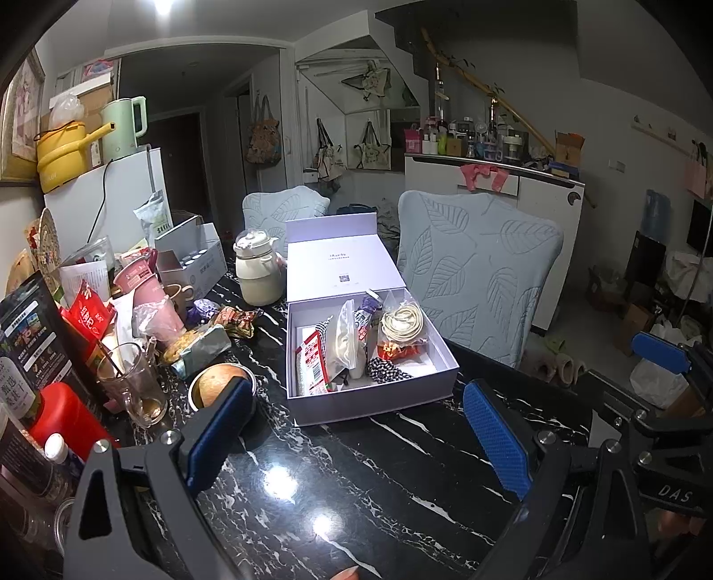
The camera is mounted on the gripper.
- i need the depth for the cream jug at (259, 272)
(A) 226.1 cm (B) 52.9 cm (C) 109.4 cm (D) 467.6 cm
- B
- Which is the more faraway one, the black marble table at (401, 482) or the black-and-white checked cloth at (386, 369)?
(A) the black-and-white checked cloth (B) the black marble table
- A
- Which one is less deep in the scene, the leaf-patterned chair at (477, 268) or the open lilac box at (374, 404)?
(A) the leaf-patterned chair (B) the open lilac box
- B
